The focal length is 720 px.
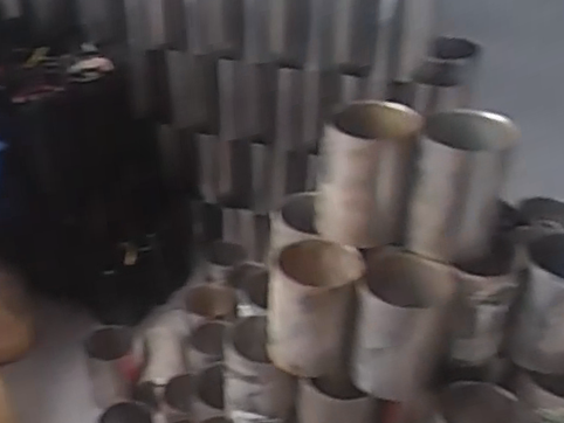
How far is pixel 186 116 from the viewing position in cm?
151.2

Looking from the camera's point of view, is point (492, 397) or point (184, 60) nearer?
point (492, 397)

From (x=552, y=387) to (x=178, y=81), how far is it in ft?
3.021

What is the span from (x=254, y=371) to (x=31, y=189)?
26.59 inches

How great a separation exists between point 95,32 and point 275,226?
786 mm

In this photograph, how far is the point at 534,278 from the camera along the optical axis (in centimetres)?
80.6

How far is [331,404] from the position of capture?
81.1cm

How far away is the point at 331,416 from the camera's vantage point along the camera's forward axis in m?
0.819

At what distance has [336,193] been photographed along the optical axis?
795 millimetres

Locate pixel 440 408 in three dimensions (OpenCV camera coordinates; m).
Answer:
(0.172, 0.218, 0.812)

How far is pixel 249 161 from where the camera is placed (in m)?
1.480

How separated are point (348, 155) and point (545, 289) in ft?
0.811

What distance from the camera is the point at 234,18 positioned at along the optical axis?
4.490 feet

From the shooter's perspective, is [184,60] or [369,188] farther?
[184,60]

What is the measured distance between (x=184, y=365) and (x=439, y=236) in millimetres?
598

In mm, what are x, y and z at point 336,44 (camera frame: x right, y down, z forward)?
(89, -290, 1331)

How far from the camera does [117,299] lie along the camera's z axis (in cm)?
137.3

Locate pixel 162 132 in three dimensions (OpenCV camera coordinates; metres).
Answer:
(-0.263, -0.171, 1.565)

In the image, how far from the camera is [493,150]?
762 mm

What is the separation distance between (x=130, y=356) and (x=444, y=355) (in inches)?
24.96

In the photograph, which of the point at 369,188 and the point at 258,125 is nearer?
the point at 369,188
